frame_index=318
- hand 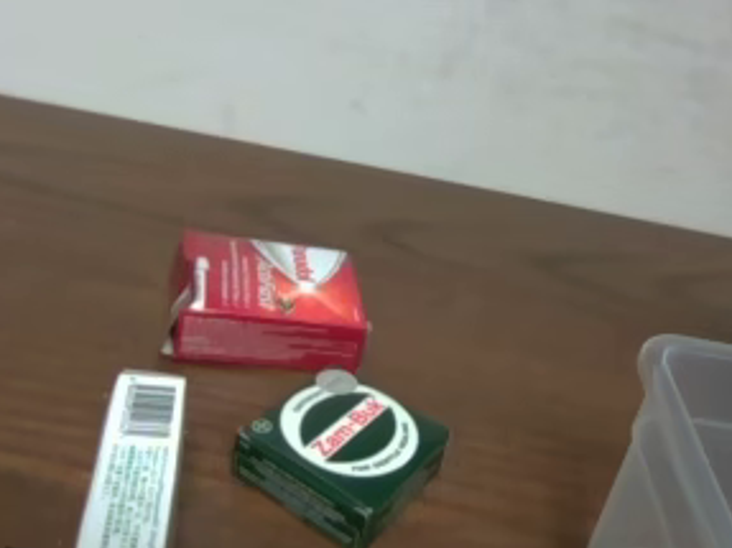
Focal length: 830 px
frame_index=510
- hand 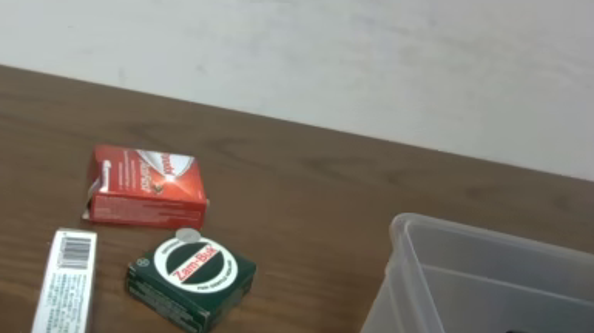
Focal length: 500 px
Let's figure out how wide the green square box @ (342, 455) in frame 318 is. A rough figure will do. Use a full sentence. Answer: The green square box @ (342, 455) in frame 318 has a width of 6 centimetres.
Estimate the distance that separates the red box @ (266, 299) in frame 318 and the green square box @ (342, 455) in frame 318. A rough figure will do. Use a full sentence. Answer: distance from the red box @ (266, 299) in frame 318 to the green square box @ (342, 455) in frame 318 is roughly 10 centimetres
